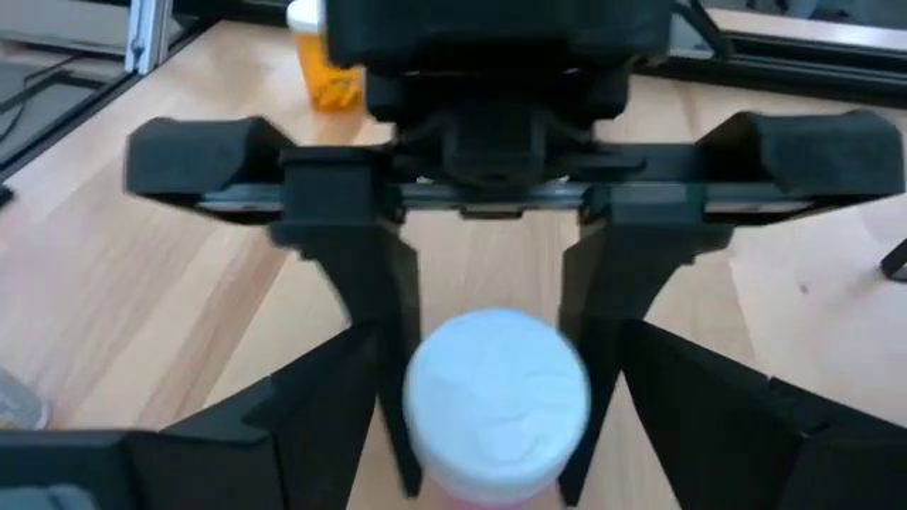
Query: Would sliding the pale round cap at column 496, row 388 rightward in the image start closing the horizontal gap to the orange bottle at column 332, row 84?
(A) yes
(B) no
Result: B
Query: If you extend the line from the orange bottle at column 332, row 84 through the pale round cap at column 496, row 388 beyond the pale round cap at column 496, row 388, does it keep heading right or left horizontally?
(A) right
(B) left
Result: A
